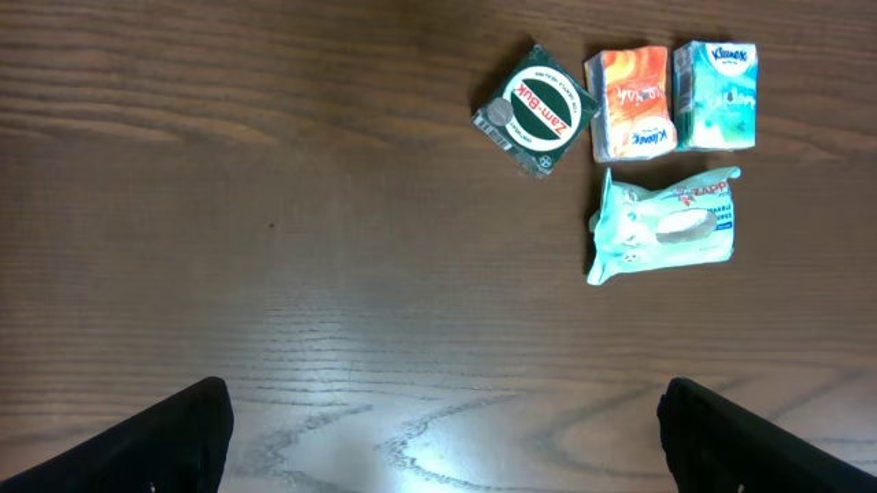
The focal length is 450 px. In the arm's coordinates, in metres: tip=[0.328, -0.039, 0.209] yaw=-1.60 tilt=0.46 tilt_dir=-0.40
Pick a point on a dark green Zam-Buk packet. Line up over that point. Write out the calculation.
Dark green Zam-Buk packet: at (540, 110)
Where the gripper would land: (384, 287)
Offset right in the image ≈ 0.102 m
Offset up in the image ≈ 0.121 m
Image right, in the arm's axes = (cos(yaw), sin(yaw)) = (cos(-1.60), sin(-1.60)) = (-0.029, -1.000)
Image up, in the arm's axes = (-sin(yaw), cos(yaw)) = (1.000, -0.029)
Move = offset right × image right + offset up × image up = 0.102 × (-0.029, -1.000) + 0.121 × (1.000, -0.029) = (0.118, -0.106) m
Goal = tip + move = (0.328, -0.039) + (0.118, -0.106) = (0.446, -0.145) m
Distance to move = √(0.118² + (-0.106)²) = 0.159 m
Lined up to begin with (within 0.02 m)? 0.159 ≥ 0.02, so no
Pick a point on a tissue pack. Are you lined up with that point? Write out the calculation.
Tissue pack: at (714, 66)
Where the gripper would land: (384, 287)
Offset right in the image ≈ 0.226 m
Offset up in the image ≈ 0.156 m
Image right, in the arm's axes = (cos(yaw), sin(yaw)) = (cos(-1.60), sin(-1.60)) = (-0.029, -1.000)
Image up, in the arm's axes = (-sin(yaw), cos(yaw)) = (1.000, -0.029)
Move = offset right × image right + offset up × image up = 0.226 × (-0.029, -1.000) + 0.156 × (1.000, -0.029) = (0.149, -0.231) m
Goal = tip + move = (0.328, -0.039) + (0.149, -0.231) = (0.477, -0.270) m
Distance to move = √(0.149² + (-0.231)²) = 0.275 m
Lined up (within 0.02 m)? 0.275 ≥ 0.02, so no
